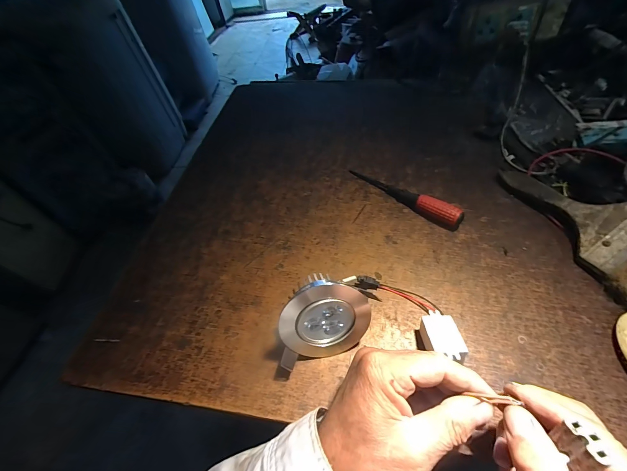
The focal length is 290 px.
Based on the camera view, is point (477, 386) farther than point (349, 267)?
No

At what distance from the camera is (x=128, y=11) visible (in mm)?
1380

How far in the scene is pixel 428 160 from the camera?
43.9cm

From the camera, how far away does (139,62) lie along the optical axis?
4.746ft

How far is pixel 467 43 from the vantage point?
45.7 centimetres

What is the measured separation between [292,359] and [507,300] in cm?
23.1

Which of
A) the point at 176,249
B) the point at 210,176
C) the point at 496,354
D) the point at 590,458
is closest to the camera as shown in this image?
the point at 590,458

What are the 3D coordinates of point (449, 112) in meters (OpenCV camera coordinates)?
(0.235, -0.212, 0.496)

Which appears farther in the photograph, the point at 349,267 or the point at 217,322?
the point at 349,267

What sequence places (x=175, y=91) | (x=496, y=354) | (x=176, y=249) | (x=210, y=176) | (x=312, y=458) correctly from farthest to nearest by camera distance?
(x=175, y=91)
(x=210, y=176)
(x=176, y=249)
(x=496, y=354)
(x=312, y=458)

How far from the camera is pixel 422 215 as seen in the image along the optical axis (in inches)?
14.66

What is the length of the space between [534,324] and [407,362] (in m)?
0.179

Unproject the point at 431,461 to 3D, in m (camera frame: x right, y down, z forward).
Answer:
(0.073, 0.139, 0.177)

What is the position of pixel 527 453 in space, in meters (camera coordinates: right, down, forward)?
(0.121, 0.124, 0.163)

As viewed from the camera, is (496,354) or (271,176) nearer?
(496,354)

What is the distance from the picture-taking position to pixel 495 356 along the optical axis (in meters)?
0.272

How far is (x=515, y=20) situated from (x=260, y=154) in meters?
0.431

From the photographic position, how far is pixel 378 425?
185 millimetres

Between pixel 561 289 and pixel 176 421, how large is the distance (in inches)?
47.16

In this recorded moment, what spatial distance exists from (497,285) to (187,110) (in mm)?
2008

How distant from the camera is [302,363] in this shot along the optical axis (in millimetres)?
278

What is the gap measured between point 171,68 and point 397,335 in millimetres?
1991

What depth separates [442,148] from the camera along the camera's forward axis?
1.480 feet
